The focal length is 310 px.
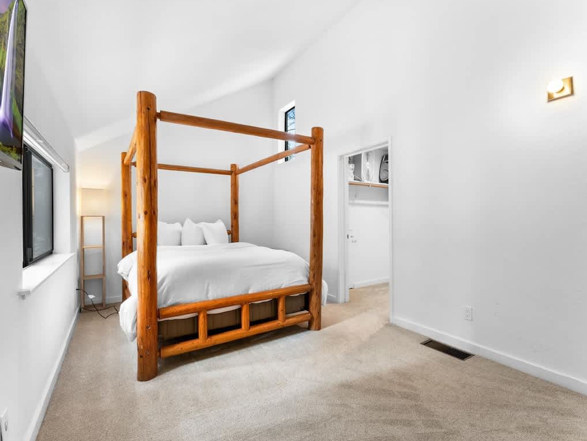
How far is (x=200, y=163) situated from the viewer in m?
4.60

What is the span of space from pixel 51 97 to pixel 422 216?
3169 millimetres

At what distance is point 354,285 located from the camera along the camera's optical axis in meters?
4.81

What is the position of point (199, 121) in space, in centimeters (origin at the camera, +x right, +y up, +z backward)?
(-71, 74, -227)

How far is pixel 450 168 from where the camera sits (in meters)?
2.70

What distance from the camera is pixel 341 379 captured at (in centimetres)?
207

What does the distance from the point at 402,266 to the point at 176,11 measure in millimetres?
2871

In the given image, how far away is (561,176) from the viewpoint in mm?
2061

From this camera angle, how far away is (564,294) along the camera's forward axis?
2.06 m

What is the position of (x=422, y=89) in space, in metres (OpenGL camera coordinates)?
(1.19, 1.21, -2.92)

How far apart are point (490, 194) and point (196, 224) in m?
3.31

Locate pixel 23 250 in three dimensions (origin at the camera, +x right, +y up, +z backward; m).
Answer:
(-1.78, -0.20, -1.95)

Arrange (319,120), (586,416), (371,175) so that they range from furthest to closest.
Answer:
(371,175), (319,120), (586,416)

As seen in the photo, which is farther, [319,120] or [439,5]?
[319,120]

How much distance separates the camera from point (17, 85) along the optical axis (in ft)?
3.43

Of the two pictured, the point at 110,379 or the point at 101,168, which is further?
the point at 101,168

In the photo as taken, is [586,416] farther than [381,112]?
No

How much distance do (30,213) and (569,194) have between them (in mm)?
3621

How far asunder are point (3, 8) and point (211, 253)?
2.37m

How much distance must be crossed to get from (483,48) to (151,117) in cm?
257

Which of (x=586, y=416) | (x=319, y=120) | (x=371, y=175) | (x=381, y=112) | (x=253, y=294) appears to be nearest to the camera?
(x=586, y=416)

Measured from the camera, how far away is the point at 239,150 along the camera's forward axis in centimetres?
500

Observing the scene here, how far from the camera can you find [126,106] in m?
2.98
